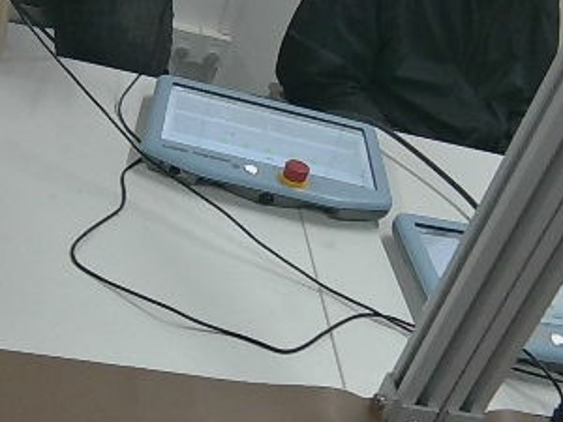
What's the camera's distance to pixel (378, 100)?
Answer: 153 centimetres
What distance is there between pixel (417, 55) and pixel (239, 286)?
Answer: 80 centimetres
If you measured from the camera, would pixel (79, 130) or pixel (239, 286) be closer?
Answer: Pixel (239, 286)
Give me the direct distance from pixel (378, 100) to pixel (280, 346).
Answer: 82 centimetres
Camera distance of pixel (417, 55)?
Answer: 152 centimetres
Work out how far pixel (391, 336) is from the camera's viewpoint.
Answer: 85 centimetres
Pixel (126, 252) — depth?
Answer: 84 centimetres
